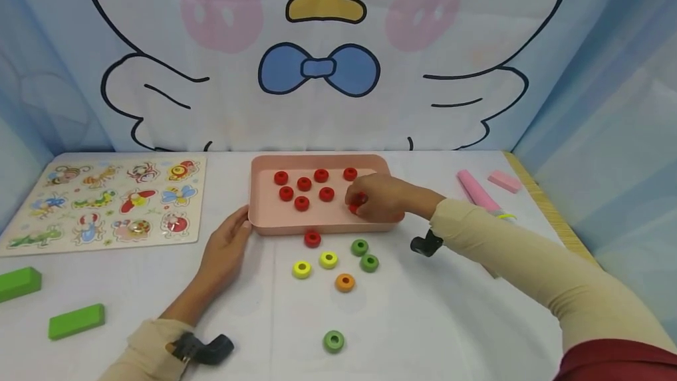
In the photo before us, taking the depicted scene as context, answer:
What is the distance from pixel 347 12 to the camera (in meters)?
0.499

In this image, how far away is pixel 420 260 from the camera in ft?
1.817

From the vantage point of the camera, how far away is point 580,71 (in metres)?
0.613

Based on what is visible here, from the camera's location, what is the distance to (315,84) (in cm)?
59.2

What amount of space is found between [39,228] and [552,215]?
928 millimetres

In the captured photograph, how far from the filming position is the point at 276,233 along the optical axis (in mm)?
555

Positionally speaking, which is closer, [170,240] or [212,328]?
[212,328]

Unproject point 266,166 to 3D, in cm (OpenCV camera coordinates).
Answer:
(-14.5, -5.3, 63.3)

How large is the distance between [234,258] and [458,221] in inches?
12.27

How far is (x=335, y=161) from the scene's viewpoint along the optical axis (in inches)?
26.03

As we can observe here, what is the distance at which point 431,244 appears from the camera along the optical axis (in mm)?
485

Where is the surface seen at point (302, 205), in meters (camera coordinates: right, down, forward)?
(-0.067, 0.030, 0.584)

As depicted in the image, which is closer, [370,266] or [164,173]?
[370,266]

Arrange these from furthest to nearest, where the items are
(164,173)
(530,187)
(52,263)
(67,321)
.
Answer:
(530,187) → (164,173) → (52,263) → (67,321)

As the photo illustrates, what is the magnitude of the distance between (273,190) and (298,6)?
0.339 meters

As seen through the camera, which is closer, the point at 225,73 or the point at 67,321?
the point at 67,321

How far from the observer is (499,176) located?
0.713 metres

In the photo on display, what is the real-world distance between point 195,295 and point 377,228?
1.062ft

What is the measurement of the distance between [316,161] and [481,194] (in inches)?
13.07

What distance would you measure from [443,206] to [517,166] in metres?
0.415

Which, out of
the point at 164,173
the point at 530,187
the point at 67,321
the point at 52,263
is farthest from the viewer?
the point at 530,187

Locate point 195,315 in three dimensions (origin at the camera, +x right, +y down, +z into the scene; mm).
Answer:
(-190, 182, 414)

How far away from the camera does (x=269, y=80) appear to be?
1.827 feet
